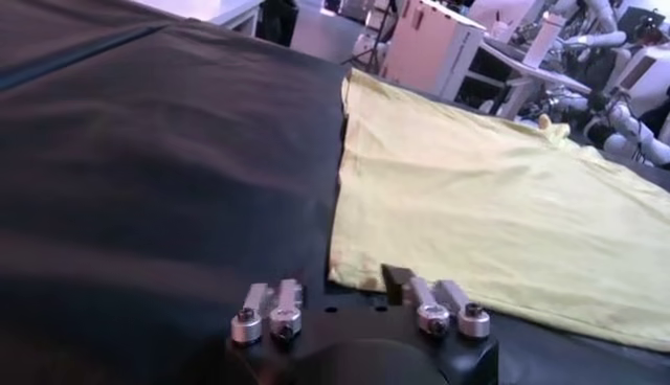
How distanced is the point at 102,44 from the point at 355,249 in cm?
41.0

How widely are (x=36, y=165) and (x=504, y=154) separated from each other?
53.4cm

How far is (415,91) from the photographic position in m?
0.66

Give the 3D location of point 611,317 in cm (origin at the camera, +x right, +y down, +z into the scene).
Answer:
(23.1, 10.3, 28.3)

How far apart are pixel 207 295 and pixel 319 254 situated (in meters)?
0.08

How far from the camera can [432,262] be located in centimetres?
27.8

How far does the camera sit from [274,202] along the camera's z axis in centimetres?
28.2

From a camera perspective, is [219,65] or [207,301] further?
[219,65]

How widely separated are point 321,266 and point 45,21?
47.8 centimetres

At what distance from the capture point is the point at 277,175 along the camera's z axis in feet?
1.03

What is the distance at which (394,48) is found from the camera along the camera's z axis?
172.8 centimetres

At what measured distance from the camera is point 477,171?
43.7 centimetres

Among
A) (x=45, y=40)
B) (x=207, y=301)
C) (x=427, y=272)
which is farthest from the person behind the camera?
(x=45, y=40)

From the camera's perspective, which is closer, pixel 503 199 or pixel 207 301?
pixel 207 301

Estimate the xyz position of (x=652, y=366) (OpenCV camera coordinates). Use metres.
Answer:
(0.240, 0.131, 0.259)

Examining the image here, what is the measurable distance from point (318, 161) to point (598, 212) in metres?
0.38

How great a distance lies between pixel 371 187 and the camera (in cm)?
33.7

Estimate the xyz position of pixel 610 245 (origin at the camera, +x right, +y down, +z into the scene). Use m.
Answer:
(0.311, 0.058, 0.384)

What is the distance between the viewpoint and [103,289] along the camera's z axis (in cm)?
18.3

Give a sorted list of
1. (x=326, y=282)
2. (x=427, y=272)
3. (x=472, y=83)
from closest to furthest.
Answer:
1. (x=326, y=282)
2. (x=427, y=272)
3. (x=472, y=83)

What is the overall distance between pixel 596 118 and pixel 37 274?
2519mm

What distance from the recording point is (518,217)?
0.38 metres

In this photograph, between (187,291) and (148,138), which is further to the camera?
(148,138)
